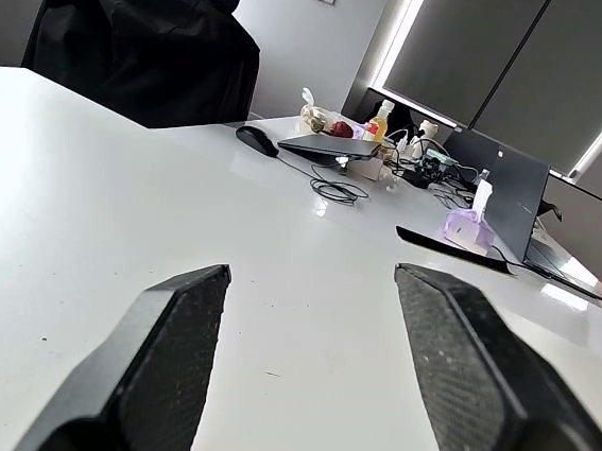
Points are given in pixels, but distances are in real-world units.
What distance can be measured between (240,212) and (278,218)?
0.061 meters

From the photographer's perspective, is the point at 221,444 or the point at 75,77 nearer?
the point at 221,444

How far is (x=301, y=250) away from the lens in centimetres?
41.6

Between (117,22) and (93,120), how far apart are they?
1.030ft

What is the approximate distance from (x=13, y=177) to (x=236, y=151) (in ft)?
1.279

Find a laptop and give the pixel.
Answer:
(504,181)

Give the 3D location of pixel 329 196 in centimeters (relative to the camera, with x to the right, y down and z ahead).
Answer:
(5.8, -5.7, 65.5)

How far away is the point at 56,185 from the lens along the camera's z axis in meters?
0.336

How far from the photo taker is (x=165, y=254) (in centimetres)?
30.8

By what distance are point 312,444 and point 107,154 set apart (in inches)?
16.58

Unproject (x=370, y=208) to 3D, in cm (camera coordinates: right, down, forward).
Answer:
(14.9, -3.5, 69.4)

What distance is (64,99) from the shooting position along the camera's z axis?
1.756 feet

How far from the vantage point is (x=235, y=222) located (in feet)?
1.354

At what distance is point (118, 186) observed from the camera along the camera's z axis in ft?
1.243

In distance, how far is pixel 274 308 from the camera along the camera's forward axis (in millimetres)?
300

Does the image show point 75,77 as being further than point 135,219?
Yes

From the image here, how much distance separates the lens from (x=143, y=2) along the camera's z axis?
70.6cm

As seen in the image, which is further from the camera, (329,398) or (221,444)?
(329,398)
